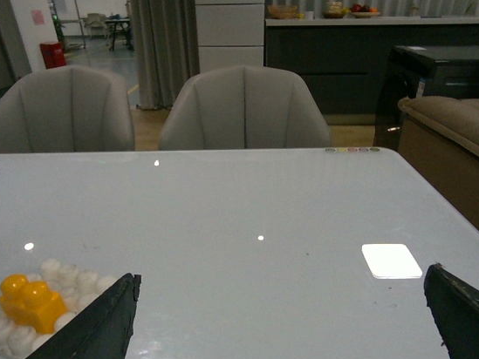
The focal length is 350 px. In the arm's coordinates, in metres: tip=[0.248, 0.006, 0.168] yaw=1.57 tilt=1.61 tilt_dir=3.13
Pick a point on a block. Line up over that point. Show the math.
Block: pixel (29, 301)
Going straight down, the gripper lands: below the picture
Offset right in the picture ≈ -0.233 m
Offset up in the picture ≈ 0.192 m
Picture right, in the arm's axes = (cos(yaw), sin(yaw)) = (cos(1.57), sin(1.57)) = (0.001, 1.000)
Picture up, in the arm's axes = (-sin(yaw), cos(yaw)) = (-1.000, 0.001)
Move = offset right × picture right + offset up × picture up = -0.233 × (0.001, 1.000) + 0.192 × (-1.000, 0.001) = (-0.192, -0.233) m
New position = tip + move = (0.248, 0.006) + (-0.192, -0.233) = (0.056, -0.227) m
Length of the move = √((-0.192)² + (-0.233)²) = 0.302 m
Lined up before moving (within 0.02 m)? 0.302 ≥ 0.02, so no
